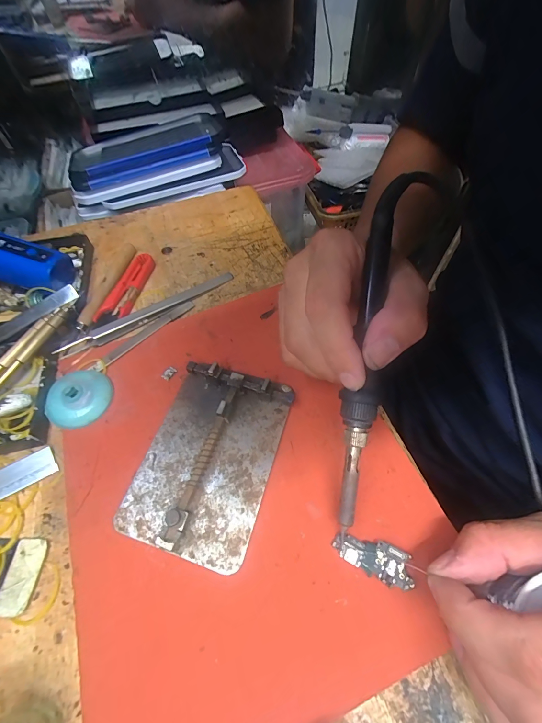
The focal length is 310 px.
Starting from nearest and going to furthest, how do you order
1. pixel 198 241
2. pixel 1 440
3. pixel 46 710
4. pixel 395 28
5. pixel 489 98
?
pixel 46 710 → pixel 1 440 → pixel 489 98 → pixel 198 241 → pixel 395 28

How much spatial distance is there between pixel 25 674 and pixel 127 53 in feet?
2.33

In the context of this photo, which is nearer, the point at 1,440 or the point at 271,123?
the point at 1,440

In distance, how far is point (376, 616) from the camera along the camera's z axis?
0.16 meters

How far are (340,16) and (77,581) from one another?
1.25 m

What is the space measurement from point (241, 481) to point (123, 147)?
0.40 metres

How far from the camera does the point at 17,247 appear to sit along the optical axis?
0.25 meters

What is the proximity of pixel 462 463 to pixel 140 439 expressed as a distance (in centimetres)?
31.4

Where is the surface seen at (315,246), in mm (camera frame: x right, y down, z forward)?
(25, -65, 174)

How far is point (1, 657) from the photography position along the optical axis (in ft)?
0.51

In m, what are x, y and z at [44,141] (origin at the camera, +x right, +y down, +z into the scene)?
(-0.410, -0.398, 0.560)

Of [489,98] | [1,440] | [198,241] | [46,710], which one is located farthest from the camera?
[198,241]

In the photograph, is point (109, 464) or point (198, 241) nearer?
point (109, 464)

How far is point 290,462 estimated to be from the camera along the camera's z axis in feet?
0.65

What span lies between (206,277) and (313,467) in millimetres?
197

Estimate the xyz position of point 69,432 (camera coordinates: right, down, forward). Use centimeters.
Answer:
(-13.8, 4.8, 21.2)

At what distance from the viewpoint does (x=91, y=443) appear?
0.680 ft

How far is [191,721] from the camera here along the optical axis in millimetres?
139

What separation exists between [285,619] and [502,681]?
0.295ft

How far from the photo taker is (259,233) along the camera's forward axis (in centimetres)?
32.2

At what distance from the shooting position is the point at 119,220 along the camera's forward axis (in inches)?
13.34

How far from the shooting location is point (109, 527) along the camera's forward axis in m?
0.18

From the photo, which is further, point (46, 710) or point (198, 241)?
point (198, 241)
